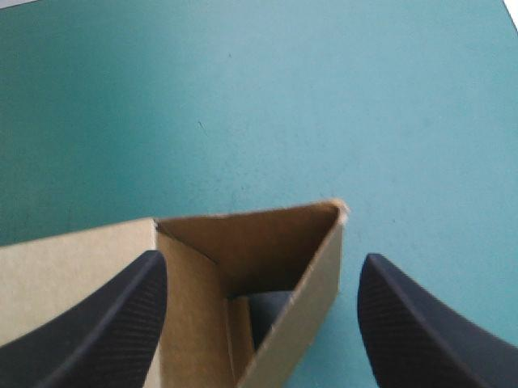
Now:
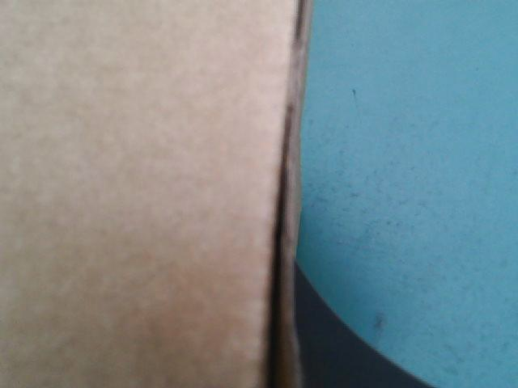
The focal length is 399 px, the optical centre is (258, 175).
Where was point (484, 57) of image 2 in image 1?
[262, 82]
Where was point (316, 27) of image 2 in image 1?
[165, 94]
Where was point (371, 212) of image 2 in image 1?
[231, 185]
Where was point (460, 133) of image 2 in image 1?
[263, 125]
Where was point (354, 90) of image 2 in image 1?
[199, 122]
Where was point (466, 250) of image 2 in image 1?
[287, 186]
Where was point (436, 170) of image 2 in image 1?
[258, 149]
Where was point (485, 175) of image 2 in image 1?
[283, 143]
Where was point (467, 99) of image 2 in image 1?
[260, 106]
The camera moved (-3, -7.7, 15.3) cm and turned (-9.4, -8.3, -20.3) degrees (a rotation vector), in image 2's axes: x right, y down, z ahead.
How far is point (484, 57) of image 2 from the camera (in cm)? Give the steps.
Same point in image 1: (262, 82)
Lens distortion: small
Corrected for the turn = (262, 82) rotated by (9.4, 8.3, 20.3) degrees = (368, 27)
Disparity in x = 368 − 484 = -116 px
Pixels from centre = 368 − 258 = 110 px
Depth = (focal length × move right − pixels from centre × move ahead) / disparity = (399 × (-3) − 110 × 15.3) / (-116) = (-1197 − 1683) / (-116) = -2880 / (-116) = 24.8 cm
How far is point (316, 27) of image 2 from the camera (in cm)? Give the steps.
Same point in image 1: (165, 94)
Lens distortion: small
Corrected for the turn = (165, 94) rotated by (9.4, 8.3, 20.3) degrees = (267, 8)
Disparity in x = 267 − 316 = -49 px
Pixels from centre = 267 − 258 = 9 px
Depth = (focal length × move right − pixels from centre × move ahead) / disparity = (399 × (-3) − 9 × 15.3) / (-49) = (-1197 − 137.7) / (-49) = -1334.7 / (-49) = 27.2 cm
